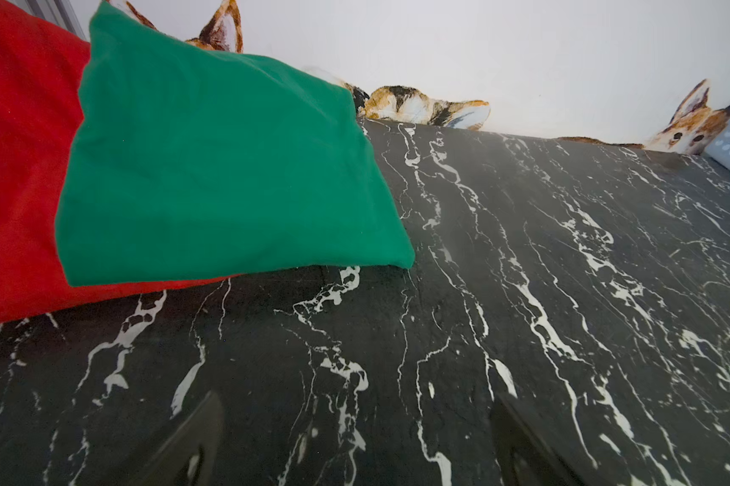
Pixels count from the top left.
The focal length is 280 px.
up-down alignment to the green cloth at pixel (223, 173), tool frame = up: 4.5 centimeters
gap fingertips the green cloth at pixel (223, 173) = 15.7 centimeters
